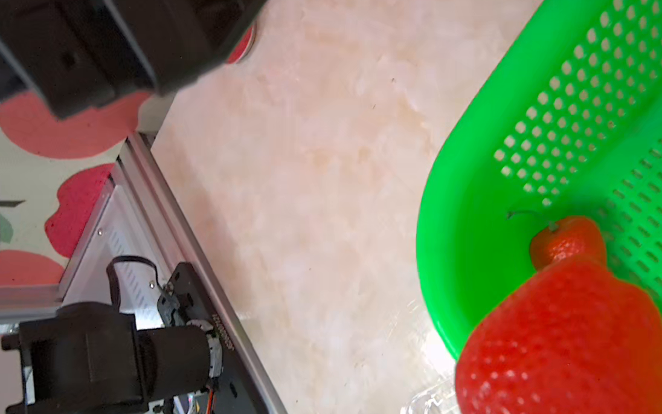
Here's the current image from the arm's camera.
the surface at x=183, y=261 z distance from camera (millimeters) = 477
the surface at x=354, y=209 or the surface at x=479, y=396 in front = surface at x=479, y=396
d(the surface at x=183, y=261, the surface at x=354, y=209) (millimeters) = 231
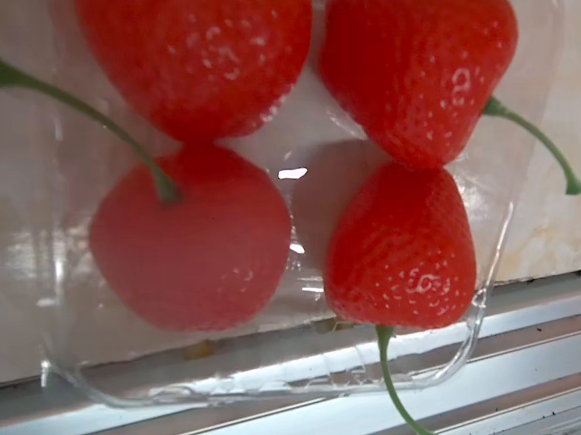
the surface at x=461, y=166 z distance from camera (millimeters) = 135
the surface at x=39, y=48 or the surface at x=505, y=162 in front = surface at x=39, y=48
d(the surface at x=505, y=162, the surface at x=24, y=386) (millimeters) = 148
